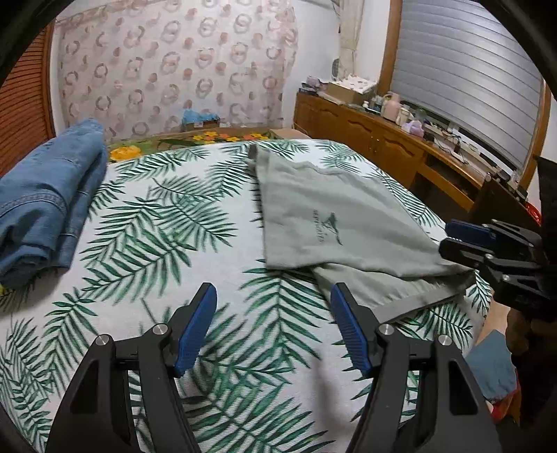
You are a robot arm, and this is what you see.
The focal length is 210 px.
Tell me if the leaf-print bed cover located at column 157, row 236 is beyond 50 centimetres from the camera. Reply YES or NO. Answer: NO
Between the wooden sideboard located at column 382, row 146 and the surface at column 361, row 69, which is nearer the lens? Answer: the wooden sideboard located at column 382, row 146
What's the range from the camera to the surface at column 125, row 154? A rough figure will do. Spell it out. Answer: eighty-nine centimetres
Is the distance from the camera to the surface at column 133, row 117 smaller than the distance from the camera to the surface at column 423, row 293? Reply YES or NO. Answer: NO
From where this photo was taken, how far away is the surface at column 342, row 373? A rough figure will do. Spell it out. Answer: twelve centimetres
